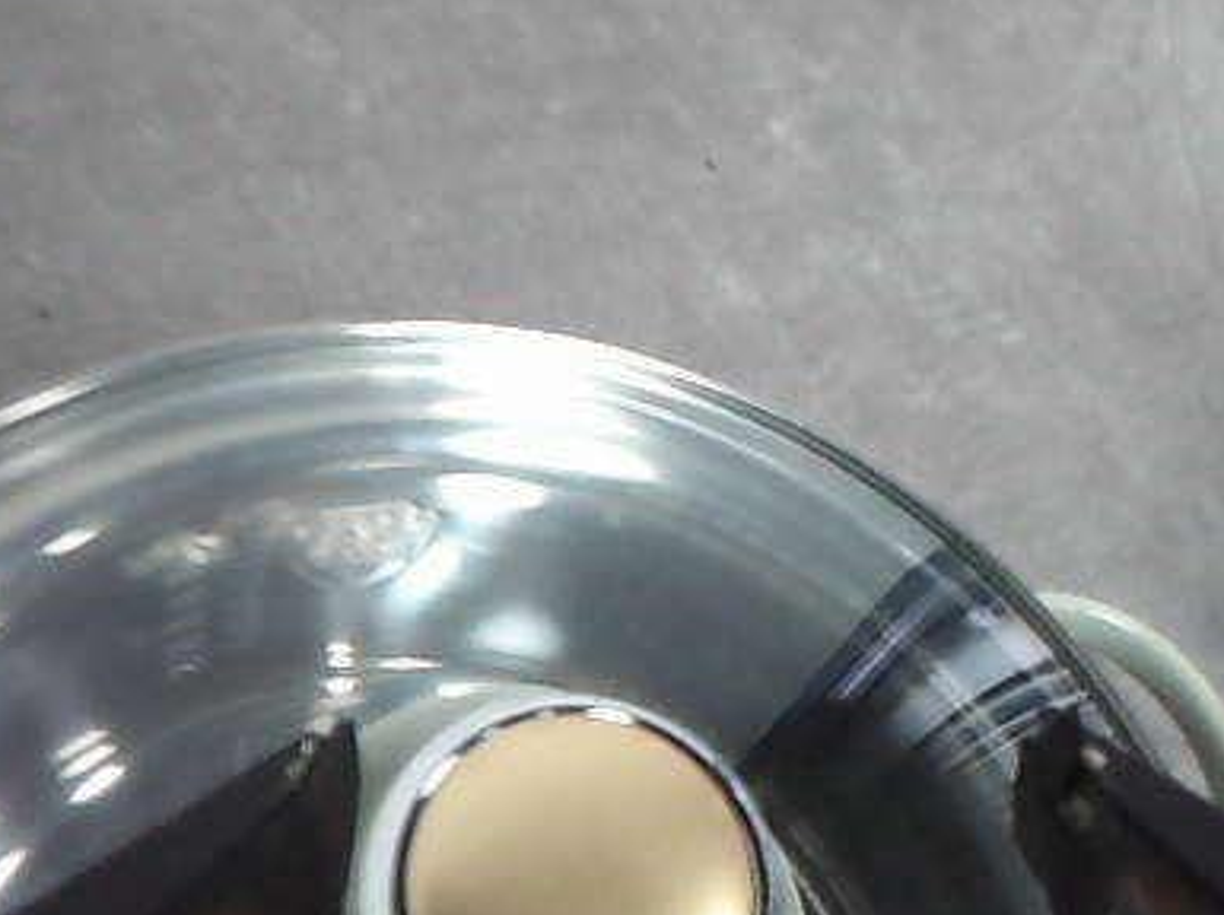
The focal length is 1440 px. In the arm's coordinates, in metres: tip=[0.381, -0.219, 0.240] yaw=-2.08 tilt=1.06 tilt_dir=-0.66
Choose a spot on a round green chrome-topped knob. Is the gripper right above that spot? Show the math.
Round green chrome-topped knob: pixel (583, 894)
Where the gripper would land: (626, 889)
Gap right in the picture ≈ -0.005 m
Gap up in the picture ≈ -0.001 m
Picture right, in the arm's axes = (cos(yaw), sin(yaw)) = (cos(-2.08), sin(-2.08)) = (-0.487, -0.873)
Picture up, in the arm's axes = (-sin(yaw), cos(yaw)) = (0.873, -0.487)
Move = gap right · picture right + gap up · picture up = -0.005 · (-0.487, -0.873) + (-0.001) · (0.873, -0.487) = (0.002, 0.005) m
Goal = tip + move = (0.381, -0.219) + (0.002, 0.005) = (0.383, -0.214) m
Length of the move = √(0.002² + 0.005²) = 0.005 m
Lined up (within 0.02 m)? 0.005 < 0.02, so yes
